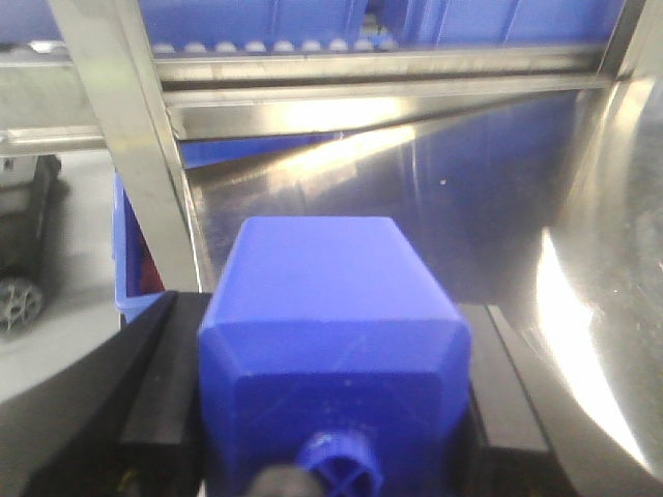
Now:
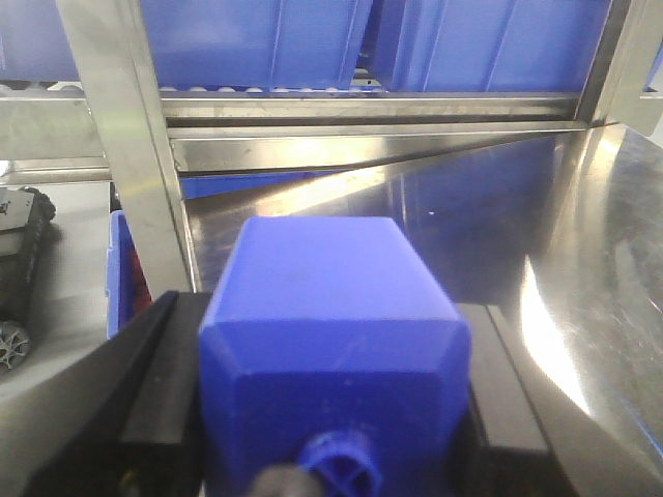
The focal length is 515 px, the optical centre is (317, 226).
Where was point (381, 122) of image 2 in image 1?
[391, 80]
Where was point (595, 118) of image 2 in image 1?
[621, 72]
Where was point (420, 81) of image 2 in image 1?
[433, 32]
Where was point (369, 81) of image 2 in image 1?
[379, 29]
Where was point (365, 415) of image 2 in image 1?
moved
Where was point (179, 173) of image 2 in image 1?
[178, 141]
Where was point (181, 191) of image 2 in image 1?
[181, 159]
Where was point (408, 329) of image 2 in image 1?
moved
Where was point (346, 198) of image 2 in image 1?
[354, 164]
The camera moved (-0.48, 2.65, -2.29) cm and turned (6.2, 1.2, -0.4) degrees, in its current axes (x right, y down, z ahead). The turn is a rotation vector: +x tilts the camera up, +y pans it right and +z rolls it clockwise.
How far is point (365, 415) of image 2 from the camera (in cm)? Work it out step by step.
In image 1: it moved, so can't triangulate
Estimated depth: about 7.7 cm
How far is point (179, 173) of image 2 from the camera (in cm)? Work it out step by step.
In image 1: (178, 141)
Lens distortion: small
With the camera's turn undone = (178, 141) rotated by (-6.2, -1.2, 0.4) degrees = (168, 196)
Shift in y = 196 - 173 = 23 px
Pixels from centre = 196 - 226 = -30 px
Depth = (focal length * move down - pixels from centre * move ahead) / shift = (515 * 2.65 - (-30) * (-2.29)) / 23 = (1364.75 - 68.7) / 23 = 1296.05 / 23 = 56.4 cm
